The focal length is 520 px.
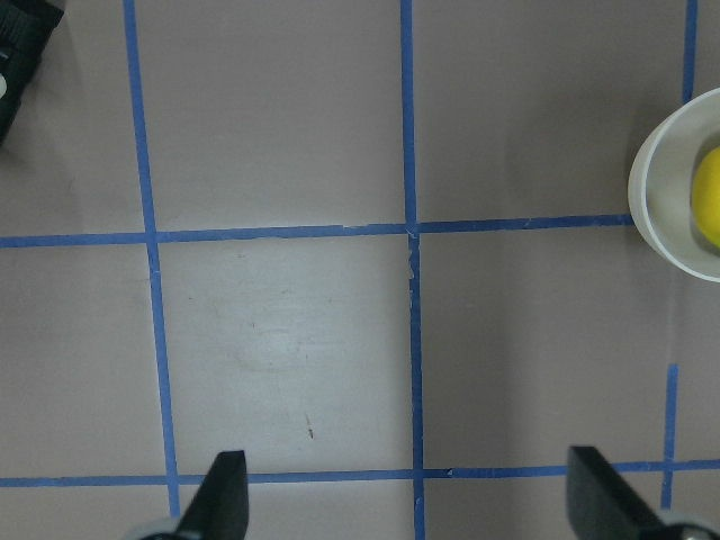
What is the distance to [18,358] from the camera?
0.496 meters

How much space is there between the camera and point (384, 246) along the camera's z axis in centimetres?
47.5

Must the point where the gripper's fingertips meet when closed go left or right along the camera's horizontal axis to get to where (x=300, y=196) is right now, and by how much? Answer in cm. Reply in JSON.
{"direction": "left", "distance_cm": 6.8}

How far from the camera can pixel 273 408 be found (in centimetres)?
49.9

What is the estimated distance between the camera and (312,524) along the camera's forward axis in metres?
0.515

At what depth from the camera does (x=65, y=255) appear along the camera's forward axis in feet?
1.581

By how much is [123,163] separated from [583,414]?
1.590 ft

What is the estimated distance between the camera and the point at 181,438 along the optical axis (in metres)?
0.505

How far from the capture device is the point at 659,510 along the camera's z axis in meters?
0.507

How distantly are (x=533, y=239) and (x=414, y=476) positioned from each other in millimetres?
253

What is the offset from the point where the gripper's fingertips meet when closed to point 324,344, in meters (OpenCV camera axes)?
(-0.048, 0.011, 0.329)

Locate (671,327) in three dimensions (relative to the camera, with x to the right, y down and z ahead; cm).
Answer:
(28.5, 5.2, 48.1)

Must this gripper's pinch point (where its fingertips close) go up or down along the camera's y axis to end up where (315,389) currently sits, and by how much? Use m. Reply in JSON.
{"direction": "down", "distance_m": 0.054}

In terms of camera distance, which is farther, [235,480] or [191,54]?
[191,54]

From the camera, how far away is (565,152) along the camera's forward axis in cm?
46.0

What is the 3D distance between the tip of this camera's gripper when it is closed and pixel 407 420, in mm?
350

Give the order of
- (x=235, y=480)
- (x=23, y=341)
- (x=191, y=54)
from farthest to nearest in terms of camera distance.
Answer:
(x=23, y=341), (x=191, y=54), (x=235, y=480)

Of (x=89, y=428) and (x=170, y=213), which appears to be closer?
(x=170, y=213)

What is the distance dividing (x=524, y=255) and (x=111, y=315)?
387 mm

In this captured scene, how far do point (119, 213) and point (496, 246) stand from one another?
1.129 ft

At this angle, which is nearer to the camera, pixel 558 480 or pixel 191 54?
pixel 191 54

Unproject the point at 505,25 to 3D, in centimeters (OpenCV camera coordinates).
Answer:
(12.2, -21.1, 44.6)

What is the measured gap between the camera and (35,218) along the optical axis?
0.477m

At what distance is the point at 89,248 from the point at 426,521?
0.414 m

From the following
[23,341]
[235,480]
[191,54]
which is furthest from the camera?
[23,341]

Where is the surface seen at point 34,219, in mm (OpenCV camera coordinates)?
(-301, -48, 477)

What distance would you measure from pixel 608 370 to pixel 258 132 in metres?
0.389
